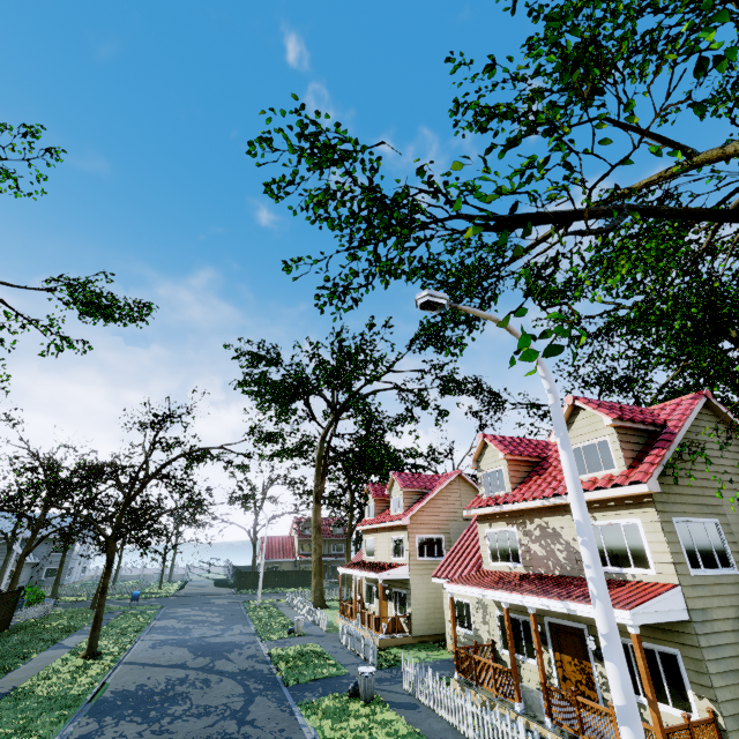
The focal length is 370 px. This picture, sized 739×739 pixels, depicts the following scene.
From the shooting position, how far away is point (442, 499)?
80.1 ft

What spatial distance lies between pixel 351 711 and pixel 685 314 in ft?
77.9

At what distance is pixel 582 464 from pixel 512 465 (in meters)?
3.57

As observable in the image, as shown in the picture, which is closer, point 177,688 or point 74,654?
point 177,688

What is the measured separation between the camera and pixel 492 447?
1659cm

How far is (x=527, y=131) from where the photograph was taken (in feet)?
15.5

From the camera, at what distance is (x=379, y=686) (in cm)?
1441

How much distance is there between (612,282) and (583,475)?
696 centimetres

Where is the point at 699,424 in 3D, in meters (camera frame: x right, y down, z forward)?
(10.99, 1.83, 12.32)

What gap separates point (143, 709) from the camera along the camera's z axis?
12.7 meters

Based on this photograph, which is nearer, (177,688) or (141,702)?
(141,702)

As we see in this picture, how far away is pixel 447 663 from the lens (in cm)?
1683

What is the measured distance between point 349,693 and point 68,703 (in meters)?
9.90

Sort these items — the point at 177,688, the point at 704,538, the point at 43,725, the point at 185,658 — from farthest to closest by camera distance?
the point at 185,658 → the point at 177,688 → the point at 43,725 → the point at 704,538

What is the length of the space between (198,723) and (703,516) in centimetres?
1656

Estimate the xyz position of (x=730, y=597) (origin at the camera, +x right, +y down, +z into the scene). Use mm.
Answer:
(9453, 5974, 9680)

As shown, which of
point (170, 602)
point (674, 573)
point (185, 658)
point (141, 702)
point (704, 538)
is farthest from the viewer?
point (170, 602)

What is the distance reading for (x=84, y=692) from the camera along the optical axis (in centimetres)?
1423

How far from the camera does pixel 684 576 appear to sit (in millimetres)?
9406

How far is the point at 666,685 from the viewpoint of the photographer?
923 cm

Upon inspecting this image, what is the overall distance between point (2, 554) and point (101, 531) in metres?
44.3

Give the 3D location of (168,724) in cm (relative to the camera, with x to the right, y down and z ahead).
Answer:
(-633, 1116, 1161)

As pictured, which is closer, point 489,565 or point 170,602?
point 489,565
